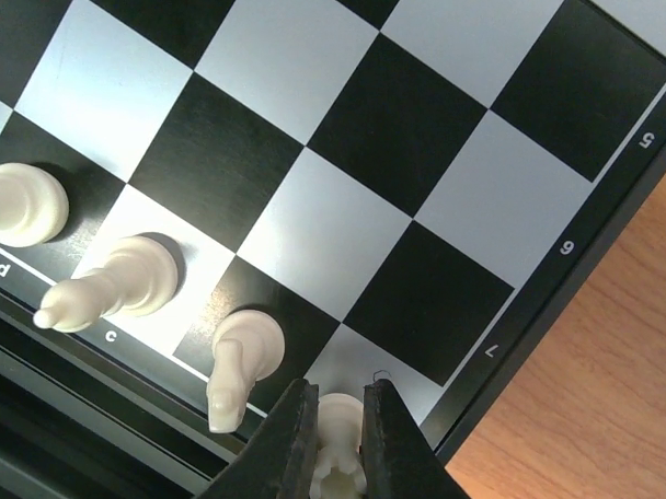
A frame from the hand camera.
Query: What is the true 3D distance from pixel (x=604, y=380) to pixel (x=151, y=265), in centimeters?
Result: around 13.1cm
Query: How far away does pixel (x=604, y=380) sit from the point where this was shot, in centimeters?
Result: around 12.6cm
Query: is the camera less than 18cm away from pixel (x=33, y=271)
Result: yes
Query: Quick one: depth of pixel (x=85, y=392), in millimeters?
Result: around 149mm
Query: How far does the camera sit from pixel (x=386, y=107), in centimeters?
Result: around 10.2cm
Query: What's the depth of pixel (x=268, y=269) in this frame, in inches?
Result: around 4.2in
